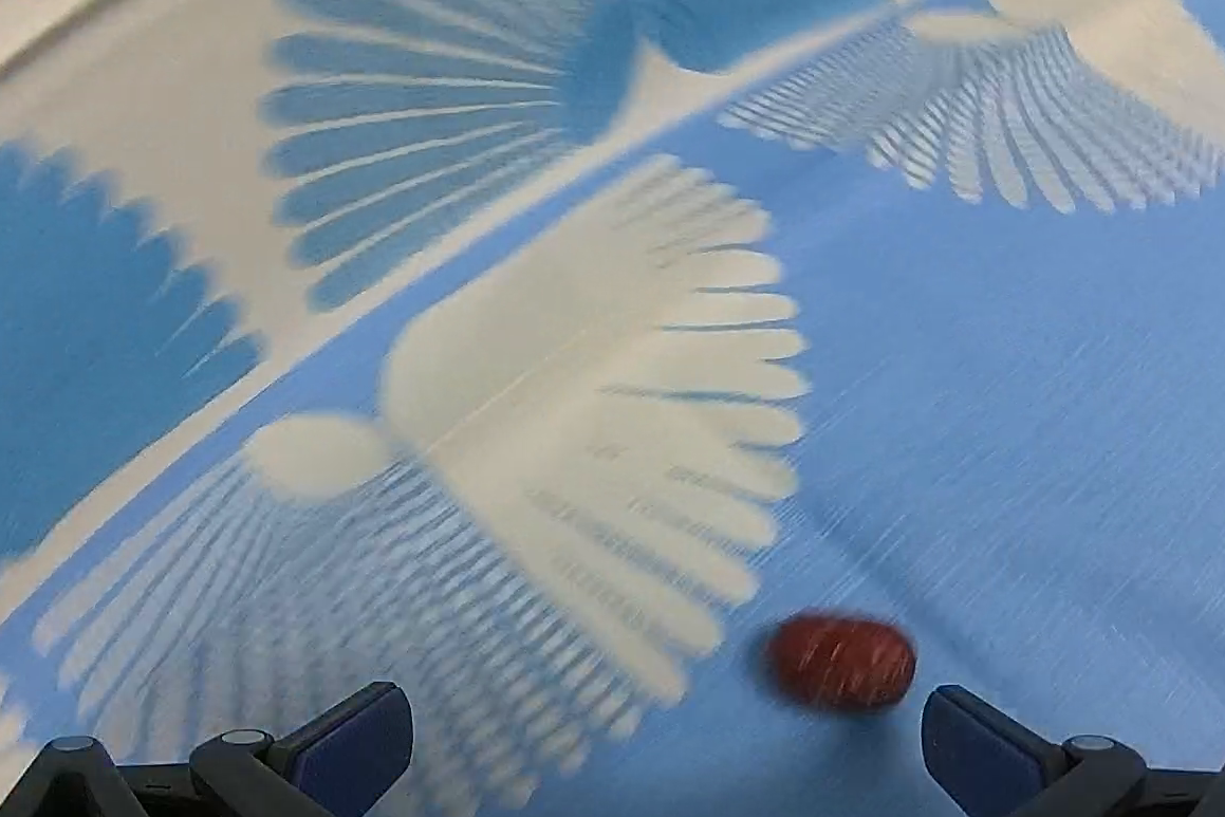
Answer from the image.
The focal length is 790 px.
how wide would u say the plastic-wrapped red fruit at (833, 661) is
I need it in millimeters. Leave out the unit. 22
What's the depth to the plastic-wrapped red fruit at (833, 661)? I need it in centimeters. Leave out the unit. 17.0
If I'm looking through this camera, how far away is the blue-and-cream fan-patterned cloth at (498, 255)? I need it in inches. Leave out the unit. 10.0
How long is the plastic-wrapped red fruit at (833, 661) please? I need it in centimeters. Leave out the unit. 3.4
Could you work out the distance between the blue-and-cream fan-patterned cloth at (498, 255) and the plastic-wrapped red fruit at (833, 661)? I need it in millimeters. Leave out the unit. 173
